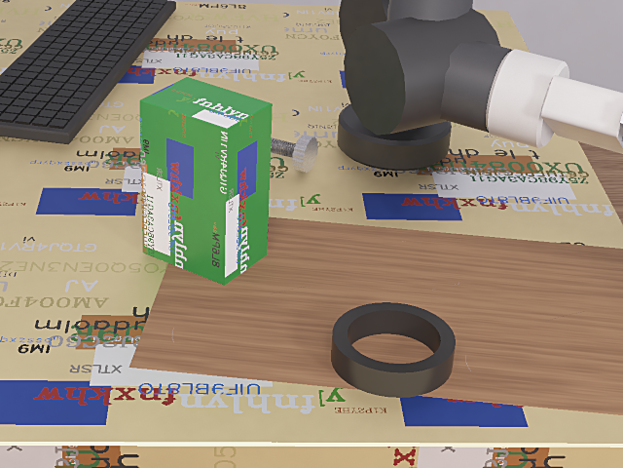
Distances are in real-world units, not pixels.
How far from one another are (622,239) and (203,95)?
436 mm

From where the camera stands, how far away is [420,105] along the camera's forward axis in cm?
103.0

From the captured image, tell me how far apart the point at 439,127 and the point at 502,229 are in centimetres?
16.7

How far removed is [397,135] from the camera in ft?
4.362

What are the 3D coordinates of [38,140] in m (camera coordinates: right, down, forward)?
(-0.293, -0.100, 1.355)

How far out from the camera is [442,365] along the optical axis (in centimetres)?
99.7

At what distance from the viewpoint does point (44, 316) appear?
3.503 feet

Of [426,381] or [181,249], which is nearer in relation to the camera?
[426,381]

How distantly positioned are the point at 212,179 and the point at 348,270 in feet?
0.531

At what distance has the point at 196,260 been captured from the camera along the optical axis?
1.128m

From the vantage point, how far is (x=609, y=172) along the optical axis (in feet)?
10.227

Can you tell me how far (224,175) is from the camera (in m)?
1.068

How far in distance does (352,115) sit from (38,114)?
344 mm

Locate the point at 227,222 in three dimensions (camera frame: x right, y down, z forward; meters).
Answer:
(-0.073, -0.010, 1.091)

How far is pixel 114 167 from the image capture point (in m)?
1.311

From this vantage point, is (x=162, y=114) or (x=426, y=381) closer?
(x=426, y=381)

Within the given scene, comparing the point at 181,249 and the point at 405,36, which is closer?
the point at 405,36
